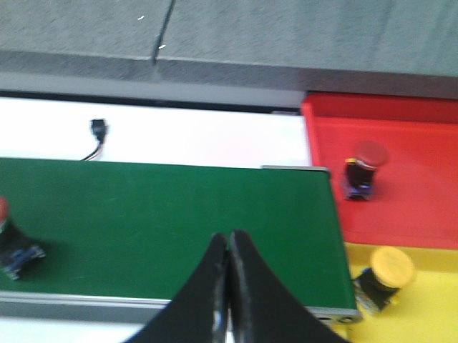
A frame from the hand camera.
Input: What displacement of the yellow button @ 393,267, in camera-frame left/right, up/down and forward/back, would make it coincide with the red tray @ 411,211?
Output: right 8.1 cm, up 3.3 cm, forward 12.7 cm
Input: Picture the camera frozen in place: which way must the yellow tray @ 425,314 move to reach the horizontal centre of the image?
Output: left
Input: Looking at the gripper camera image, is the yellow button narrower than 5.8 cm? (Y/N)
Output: Y
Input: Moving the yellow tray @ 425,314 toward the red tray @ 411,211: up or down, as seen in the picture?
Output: up
